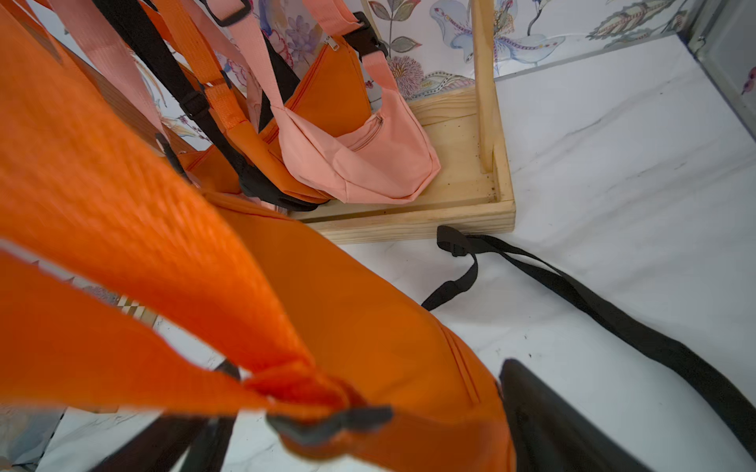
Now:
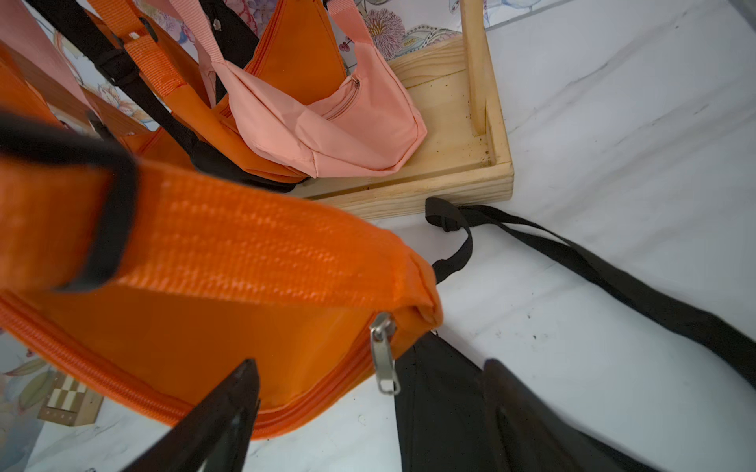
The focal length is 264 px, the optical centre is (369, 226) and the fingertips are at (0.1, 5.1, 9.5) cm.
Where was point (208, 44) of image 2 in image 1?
[271, 93]
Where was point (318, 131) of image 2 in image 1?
[350, 165]
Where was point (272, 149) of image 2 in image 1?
[313, 178]
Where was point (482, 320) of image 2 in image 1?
[484, 338]
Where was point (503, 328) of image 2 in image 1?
[502, 346]
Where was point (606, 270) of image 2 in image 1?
[594, 299]
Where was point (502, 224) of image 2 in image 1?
[504, 253]
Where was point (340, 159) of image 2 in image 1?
[367, 188]
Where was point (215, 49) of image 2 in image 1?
[277, 97]
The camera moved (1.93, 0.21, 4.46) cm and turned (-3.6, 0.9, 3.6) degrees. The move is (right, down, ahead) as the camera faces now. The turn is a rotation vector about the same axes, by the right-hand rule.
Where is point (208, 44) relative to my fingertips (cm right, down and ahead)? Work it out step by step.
Same point in image 1: (271, 93)
Lens distortion: small
Without the rotation = (271, 93) rotated by (3.6, -0.9, -3.6) degrees = (254, 77)
Disparity in x = 254 − 208 = 46 px
Pixels from centre = 254 − 369 = -115 px
Depth = (focal length × move right − pixels from centre × move ahead) / disparity = (264 × 1.93 − (-115) × 4.46) / 46 = (509.52 − (-512.9)) / 46 = 1022.42 / 46 = 22.2 cm
Right of the camera ≈ -13.6 cm
Down from the camera ≈ -14.3 cm
Offset = (right, down, depth) − fingertips = (-13.6, -14.3, 22.2) − (0.1, 5.1, 9.5) = (-13.7, -19.4, 12.7) cm
Between the fingers? no
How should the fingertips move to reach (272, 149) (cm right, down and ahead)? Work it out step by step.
Same point in image 1: (313, 178)
Lens distortion: small
Without the rotation = (313, 178) rotated by (3.6, -0.9, -3.6) degrees = (304, 164)
Disparity in x = 304 − 272 = 32 px
Pixels from centre = 304 − 369 = -65 px
Depth = (focal length × move right − pixels from centre × move ahead) / disparity = (264 × 1.93 − (-65) × 4.46) / 32 = (509.52 − (-289.9)) / 32 = 799.42 / 32 = 25.0 cm
Right of the camera ≈ -9.2 cm
Down from the camera ≈ -6.8 cm
Offset = (right, down, depth) − fingertips = (-9.2, -6.8, 25.0) − (0.1, 5.1, 9.5) = (-9.3, -11.9, 15.5) cm
Between the fingers? no
